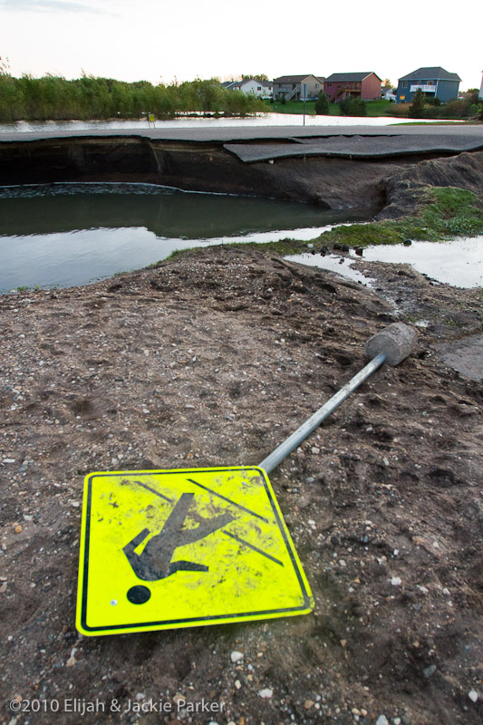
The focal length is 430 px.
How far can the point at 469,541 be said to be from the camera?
233cm

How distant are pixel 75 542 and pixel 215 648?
89cm

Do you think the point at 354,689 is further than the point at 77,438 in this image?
No

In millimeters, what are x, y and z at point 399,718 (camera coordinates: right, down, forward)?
(591, 1333, 1616)

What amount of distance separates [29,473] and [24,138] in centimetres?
1490

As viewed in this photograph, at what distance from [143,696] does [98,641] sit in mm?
298

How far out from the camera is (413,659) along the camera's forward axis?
1801mm

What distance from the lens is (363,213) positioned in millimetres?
10469

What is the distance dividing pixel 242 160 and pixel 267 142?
5.09ft

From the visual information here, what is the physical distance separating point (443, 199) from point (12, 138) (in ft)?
43.7

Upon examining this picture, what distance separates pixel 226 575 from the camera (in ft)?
6.68

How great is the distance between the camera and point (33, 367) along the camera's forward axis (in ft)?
12.1

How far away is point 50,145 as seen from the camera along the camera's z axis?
1359 centimetres

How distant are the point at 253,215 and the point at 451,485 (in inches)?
353

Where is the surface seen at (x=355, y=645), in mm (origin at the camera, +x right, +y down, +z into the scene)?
(489, 1214, 1848)

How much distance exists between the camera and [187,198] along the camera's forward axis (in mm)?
12125

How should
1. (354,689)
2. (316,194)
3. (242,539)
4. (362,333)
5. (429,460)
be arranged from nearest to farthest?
(354,689) < (242,539) < (429,460) < (362,333) < (316,194)

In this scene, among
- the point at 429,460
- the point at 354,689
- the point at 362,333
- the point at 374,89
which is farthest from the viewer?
the point at 374,89

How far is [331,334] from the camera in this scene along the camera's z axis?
4617 mm

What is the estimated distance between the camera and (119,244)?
27.6 ft

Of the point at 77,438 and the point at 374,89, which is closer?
the point at 77,438

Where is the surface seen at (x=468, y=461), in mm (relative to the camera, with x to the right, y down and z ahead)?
(1507, 657, 2855)
